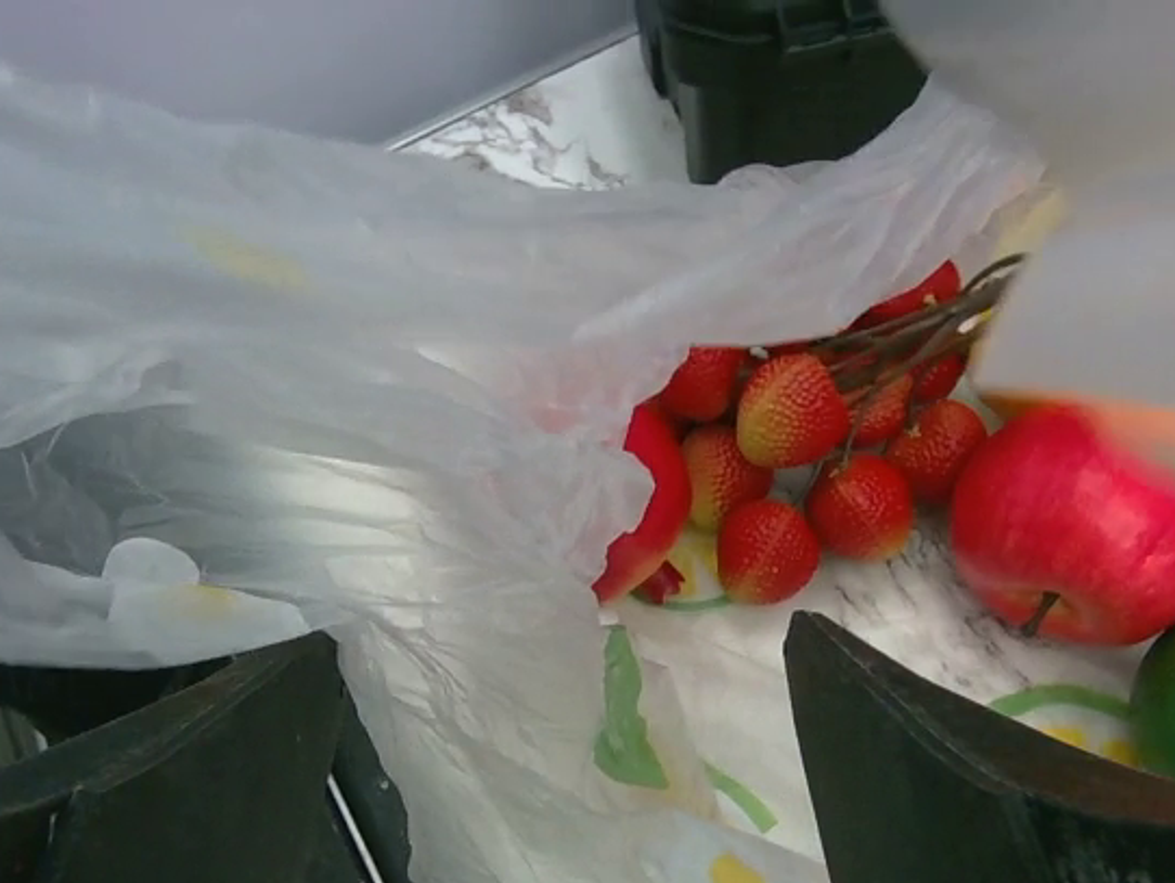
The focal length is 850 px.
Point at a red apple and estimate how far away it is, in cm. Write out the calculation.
Location: (1078, 521)
Edge pixels: (1012, 626), (1138, 458)
Apparent size = √((1138 − 1012)² + (626 − 458)²) = 210 px
Real size ≈ 6.8 cm
Depth = focal length × real size ÷ apparent size = 850 × 6.8 ÷ 210 = 27.5 cm
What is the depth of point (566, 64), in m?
0.54
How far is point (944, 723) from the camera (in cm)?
9.5
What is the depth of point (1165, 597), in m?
0.25
